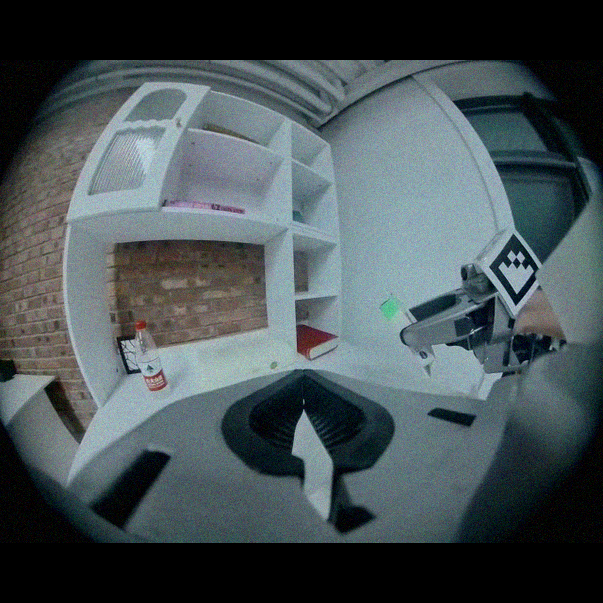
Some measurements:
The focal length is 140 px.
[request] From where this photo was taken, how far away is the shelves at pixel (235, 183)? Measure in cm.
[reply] 54.4
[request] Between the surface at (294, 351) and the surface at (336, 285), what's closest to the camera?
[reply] surface at (294, 351)
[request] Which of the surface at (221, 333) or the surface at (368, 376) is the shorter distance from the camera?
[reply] surface at (368, 376)
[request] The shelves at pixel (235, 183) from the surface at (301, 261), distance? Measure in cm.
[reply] 57.7
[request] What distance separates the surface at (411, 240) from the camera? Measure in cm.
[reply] 65.0
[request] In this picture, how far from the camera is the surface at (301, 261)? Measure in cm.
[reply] 88.9
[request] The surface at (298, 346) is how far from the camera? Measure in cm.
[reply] 56.8
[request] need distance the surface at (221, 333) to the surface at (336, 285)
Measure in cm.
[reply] 61.0
